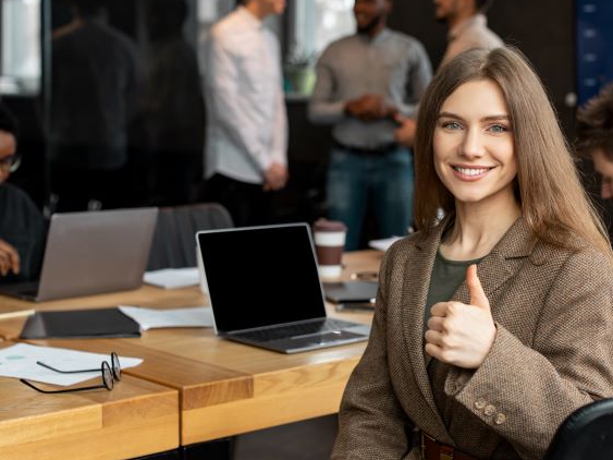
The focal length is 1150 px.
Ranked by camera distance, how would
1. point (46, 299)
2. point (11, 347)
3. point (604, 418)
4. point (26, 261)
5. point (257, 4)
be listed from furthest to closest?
point (257, 4), point (26, 261), point (46, 299), point (11, 347), point (604, 418)

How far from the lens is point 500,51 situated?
1713 mm

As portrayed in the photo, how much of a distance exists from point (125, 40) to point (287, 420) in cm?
385

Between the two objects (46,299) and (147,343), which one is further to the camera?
(46,299)

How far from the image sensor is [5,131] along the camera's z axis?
3.37 meters

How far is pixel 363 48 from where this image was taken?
547 cm

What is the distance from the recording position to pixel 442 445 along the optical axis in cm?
168

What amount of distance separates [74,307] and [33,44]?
2.80m

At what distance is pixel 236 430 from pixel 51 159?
3.57 metres

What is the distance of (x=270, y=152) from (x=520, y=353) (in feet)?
12.8

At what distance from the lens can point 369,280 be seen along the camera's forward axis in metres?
3.16

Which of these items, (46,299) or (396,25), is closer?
(46,299)

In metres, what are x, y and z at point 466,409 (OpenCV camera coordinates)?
(0.22, 0.24, 1.57)

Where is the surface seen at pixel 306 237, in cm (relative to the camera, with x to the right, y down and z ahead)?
(0, 2, 262)

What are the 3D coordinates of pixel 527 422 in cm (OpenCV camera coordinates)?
(29, 25, 150)

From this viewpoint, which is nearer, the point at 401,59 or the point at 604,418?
the point at 604,418

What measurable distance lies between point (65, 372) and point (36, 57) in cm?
349

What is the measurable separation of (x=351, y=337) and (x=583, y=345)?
92 cm

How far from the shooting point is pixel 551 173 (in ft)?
5.54

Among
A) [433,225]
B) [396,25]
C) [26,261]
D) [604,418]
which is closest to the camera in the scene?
[604,418]

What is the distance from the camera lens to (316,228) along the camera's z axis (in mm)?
3139

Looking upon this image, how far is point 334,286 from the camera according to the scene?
3021 millimetres

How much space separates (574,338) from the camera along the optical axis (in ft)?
5.12
